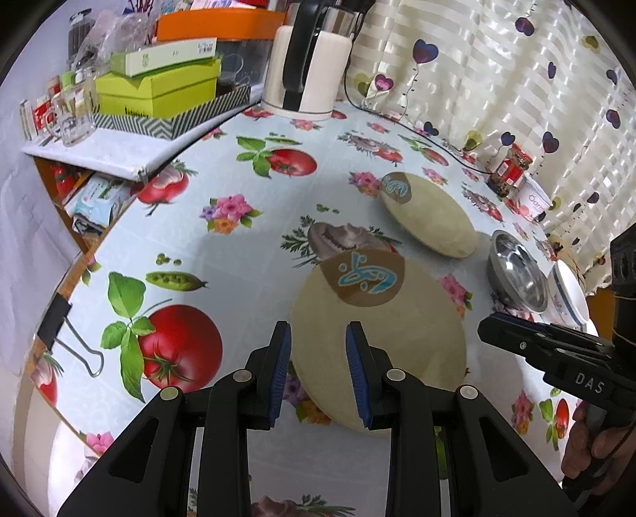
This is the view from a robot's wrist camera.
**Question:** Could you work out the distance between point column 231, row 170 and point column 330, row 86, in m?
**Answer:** 0.261

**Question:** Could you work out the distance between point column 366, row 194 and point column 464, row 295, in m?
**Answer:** 0.168

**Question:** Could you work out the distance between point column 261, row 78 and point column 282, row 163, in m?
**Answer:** 0.434

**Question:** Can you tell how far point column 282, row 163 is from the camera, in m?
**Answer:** 0.288

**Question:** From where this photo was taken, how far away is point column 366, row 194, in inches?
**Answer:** 11.4

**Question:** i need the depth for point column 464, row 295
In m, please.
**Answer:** 0.234

